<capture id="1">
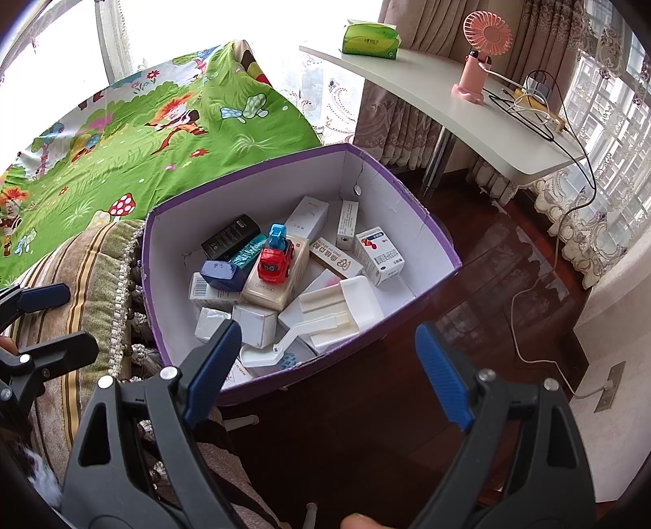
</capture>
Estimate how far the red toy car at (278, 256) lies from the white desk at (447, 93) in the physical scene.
about 380 millimeters
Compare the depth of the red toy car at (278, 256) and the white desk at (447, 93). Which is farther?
the white desk
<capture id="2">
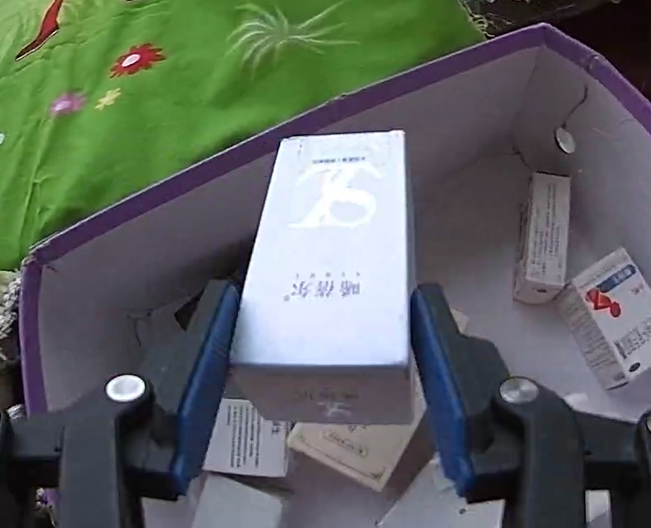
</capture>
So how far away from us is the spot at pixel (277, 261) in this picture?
about 126 millimeters
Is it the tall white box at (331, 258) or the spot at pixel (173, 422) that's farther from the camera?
the tall white box at (331, 258)
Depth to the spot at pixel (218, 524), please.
about 233 millimeters
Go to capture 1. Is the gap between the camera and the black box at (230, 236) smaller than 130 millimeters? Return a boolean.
false
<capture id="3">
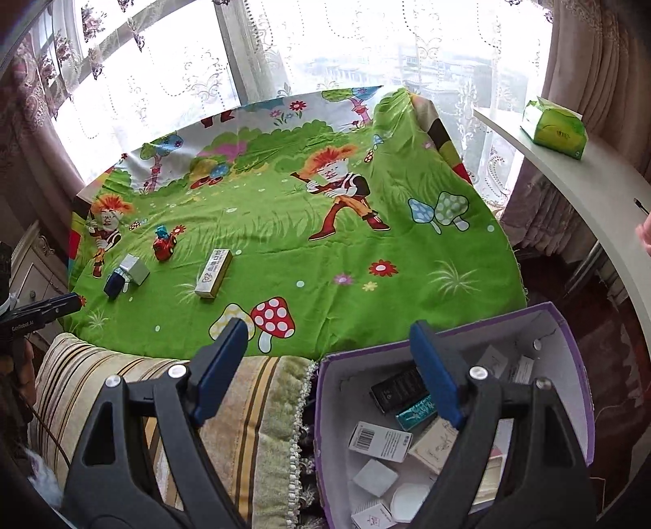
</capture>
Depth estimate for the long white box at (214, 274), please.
about 323 millimeters
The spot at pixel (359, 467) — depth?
about 211 millimeters
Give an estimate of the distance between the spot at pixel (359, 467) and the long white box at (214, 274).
about 315 millimeters
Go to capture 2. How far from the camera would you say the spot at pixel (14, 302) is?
about 212 millimeters
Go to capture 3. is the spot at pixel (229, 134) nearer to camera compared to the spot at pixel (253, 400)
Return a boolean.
false
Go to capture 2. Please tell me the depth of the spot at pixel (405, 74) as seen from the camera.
about 221 millimeters
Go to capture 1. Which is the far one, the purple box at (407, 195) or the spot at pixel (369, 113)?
the spot at pixel (369, 113)
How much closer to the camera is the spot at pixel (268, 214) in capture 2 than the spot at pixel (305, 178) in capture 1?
224 millimeters
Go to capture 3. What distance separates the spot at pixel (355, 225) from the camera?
about 373 millimeters
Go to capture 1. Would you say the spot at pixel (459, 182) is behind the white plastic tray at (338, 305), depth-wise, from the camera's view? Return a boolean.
true
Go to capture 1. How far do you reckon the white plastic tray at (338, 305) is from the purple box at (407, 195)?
about 153 millimeters
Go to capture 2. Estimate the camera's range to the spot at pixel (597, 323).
about 238 millimeters
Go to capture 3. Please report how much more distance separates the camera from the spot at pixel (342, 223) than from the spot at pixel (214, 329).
about 91 millimeters
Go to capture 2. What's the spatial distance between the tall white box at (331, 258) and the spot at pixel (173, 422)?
about 61 millimeters
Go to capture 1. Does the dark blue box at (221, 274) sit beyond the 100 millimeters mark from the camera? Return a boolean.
true
